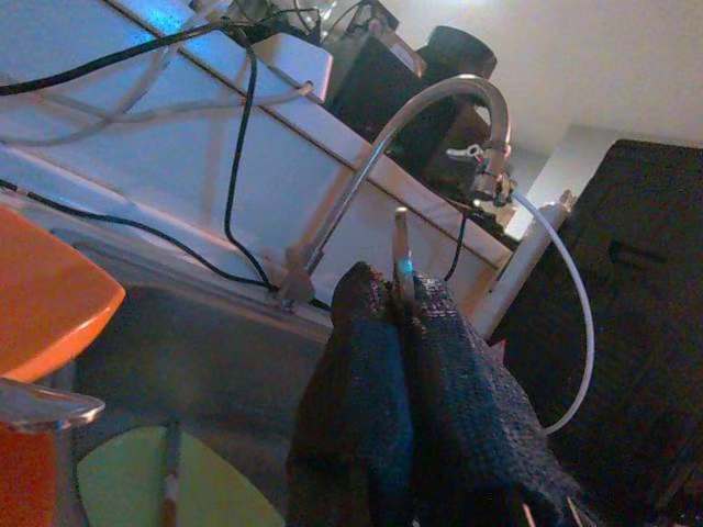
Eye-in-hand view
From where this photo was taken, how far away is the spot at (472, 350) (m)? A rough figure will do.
0.07 m

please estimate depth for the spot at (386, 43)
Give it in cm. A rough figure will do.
65 cm

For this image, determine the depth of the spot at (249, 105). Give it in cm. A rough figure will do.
41 cm

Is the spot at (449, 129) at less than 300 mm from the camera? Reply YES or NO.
NO

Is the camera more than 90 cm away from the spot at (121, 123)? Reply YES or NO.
NO

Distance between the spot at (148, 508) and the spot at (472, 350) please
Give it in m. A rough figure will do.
0.41 m

